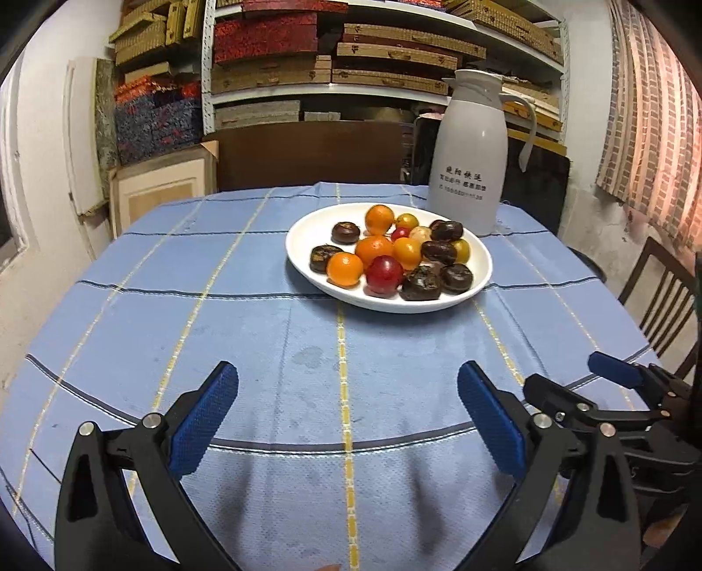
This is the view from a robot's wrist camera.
**What's the depth of the spot at (373, 395) in this frame?**
195mm

**distance from camera to the spot at (488, 406)?**
81mm

**Which object lies further away from the lens, the spot at (447, 410) or the spot at (377, 450)?**
The spot at (447, 410)

**Compute the depth difference, the spot at (361, 110) minus the spot at (117, 305).**
793mm

